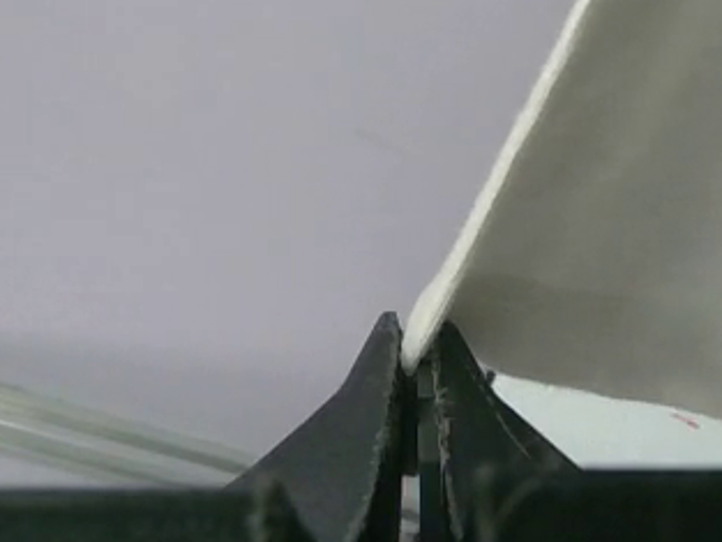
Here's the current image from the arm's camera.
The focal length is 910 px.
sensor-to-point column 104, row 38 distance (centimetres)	45.4
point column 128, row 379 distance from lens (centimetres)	57.5
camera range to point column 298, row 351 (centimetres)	54.9
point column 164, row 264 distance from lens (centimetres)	52.4
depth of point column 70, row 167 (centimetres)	49.7
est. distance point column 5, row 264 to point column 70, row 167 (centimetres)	8.1
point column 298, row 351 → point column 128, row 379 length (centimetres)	11.1
